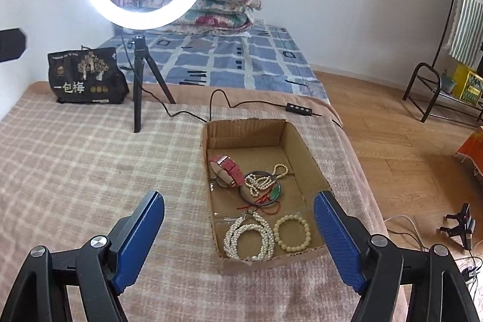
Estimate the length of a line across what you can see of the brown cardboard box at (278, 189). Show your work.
Real span ≈ 18.8 cm
Opposite edges: (208, 198), (328, 184)
Apparent span = √((328 - 208)² + (198 - 184)²) = 121 px
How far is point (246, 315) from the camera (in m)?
0.223
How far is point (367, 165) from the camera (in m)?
0.939
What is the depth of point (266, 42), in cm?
114.3
